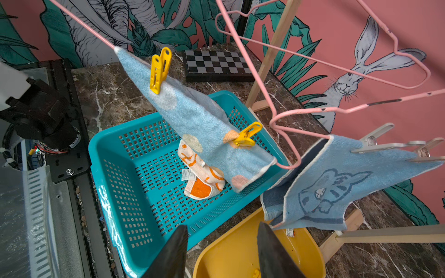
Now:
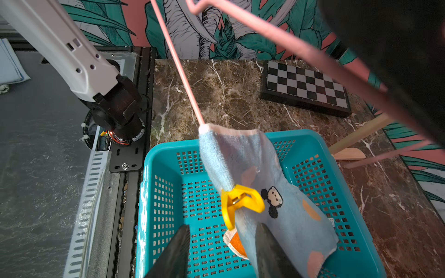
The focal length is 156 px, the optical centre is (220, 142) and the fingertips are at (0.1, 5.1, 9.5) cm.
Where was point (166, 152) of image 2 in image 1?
[110, 137]
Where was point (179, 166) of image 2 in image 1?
[126, 150]
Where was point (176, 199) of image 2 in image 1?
[133, 180]
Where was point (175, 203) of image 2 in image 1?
[133, 183]
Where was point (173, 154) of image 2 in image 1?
[117, 139]
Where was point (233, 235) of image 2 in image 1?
[192, 187]
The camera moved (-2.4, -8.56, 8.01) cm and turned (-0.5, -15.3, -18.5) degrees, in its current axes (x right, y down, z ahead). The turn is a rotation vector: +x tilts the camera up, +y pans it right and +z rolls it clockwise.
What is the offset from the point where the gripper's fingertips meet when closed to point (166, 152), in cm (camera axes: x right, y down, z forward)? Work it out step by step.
Match in image 1: (110, 137)
Lens distortion: small
Without the rotation = (110, 137) rotated by (0.5, 15.3, 18.5) degrees = (169, 112)
Parallax in y = 112 - 152 = -40 px
Pixels from centre = 112 - 142 = -30 px
Depth = (focal length · move down - pixels from centre · move ahead) / parallax = (156 · (-8.56) - (-30) · 8.01) / (-40) = (-1335.36 - (-240.3)) / (-40) = -1095.06 / (-40) = 27.4 cm
Right of the camera ≈ -9.5 cm
Down from the camera ≈ 1.6 cm
Offset = (right, down, depth) - fingertips = (-9.5, 1.6, 27.4) - (0.1, 5.1, 9.5) = (-9.6, -3.5, 17.9) cm
Between the fingers? no
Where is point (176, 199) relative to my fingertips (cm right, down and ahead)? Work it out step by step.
Match in image 1: (133, 180)
Lens distortion: small
Without the rotation = (133, 180) rotated by (0.5, 15.3, 18.5) degrees = (175, 154)
Parallax in y = 154 - 199 = -45 px
Pixels from centre = 154 - 142 = 12 px
Depth = (focal length · move down - pixels from centre · move ahead) / parallax = (156 · (-8.56) - 12 · 8.01) / (-45) = (-1335.36 - 96.12) / (-45) = -1431.48 / (-45) = 31.8 cm
Right of the camera ≈ -9.0 cm
Down from the camera ≈ 10.7 cm
Offset = (right, down, depth) - fingertips = (-9.0, 10.7, 31.8) - (0.1, 5.1, 9.5) = (-9.1, 5.6, 22.3) cm
Between the fingers? no
